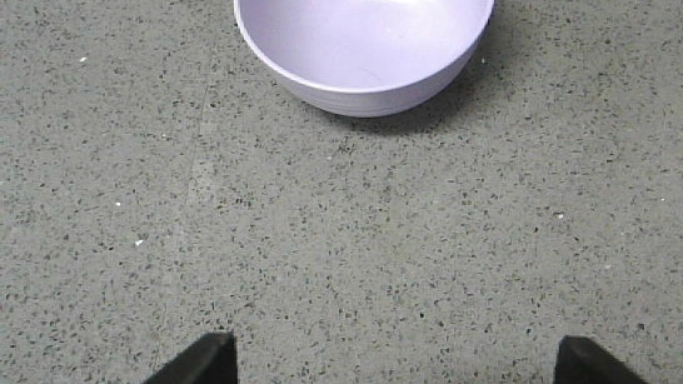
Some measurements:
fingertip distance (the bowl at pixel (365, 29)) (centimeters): 28.1
